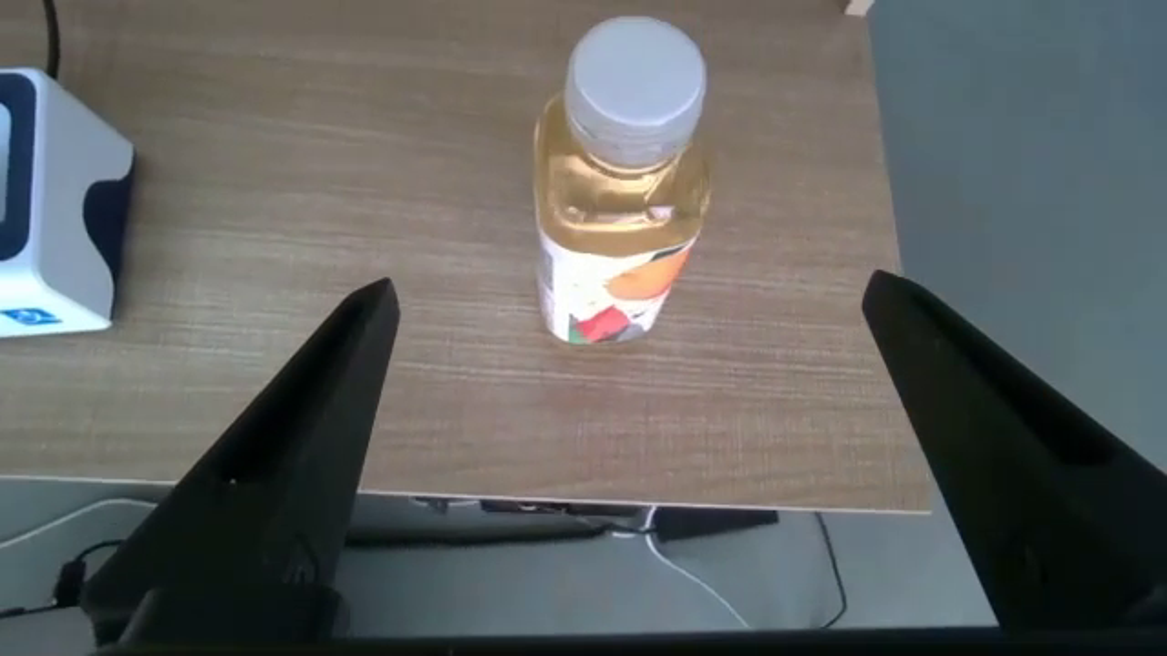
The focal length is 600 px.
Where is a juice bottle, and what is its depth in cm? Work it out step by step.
Pixel: (620, 217)
Opposite edges: (535, 180), (708, 180)
Apparent span = 708 − 535 = 173 px
True span ≈ 5.9 cm
Distance = focal length × true span ÷ apparent span = 600 × 5.9 ÷ 173 = 20.5 cm
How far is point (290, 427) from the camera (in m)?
0.080
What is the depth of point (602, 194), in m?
0.190
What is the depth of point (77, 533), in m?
0.874
